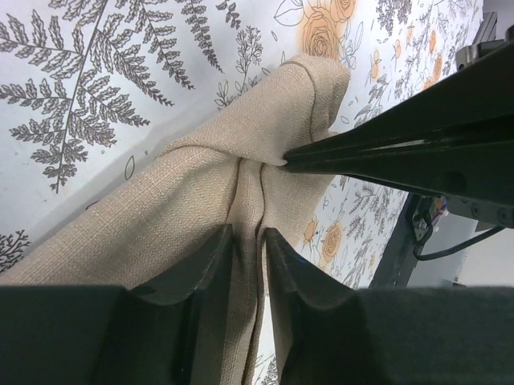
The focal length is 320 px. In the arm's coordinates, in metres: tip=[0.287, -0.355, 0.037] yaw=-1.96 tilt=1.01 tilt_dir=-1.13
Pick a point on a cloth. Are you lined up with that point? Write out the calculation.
Cloth: at (218, 176)
Spot straight below the gripper: (247, 233)
Offset right in the image ≈ -0.011 m
Offset up in the image ≈ 0.028 m
Image right, in the arm's axes = (cos(yaw), sin(yaw)) = (cos(-1.96), sin(-1.96)) = (-0.379, -0.925)
Image up, in the arm's axes = (-sin(yaw), cos(yaw)) = (0.925, -0.379)
Move = offset right · image right + offset up · image up = -0.011 · (-0.379, -0.925) + 0.028 · (0.925, -0.379) = (0.030, 0.000) m
New position = tip + move = (0.287, -0.355) + (0.030, 0.000) = (0.317, -0.355) m
Length of the move = √(0.030² + 0.000²) = 0.030 m
Lined up (within 0.02 m)? 0.030 ≥ 0.02, so no
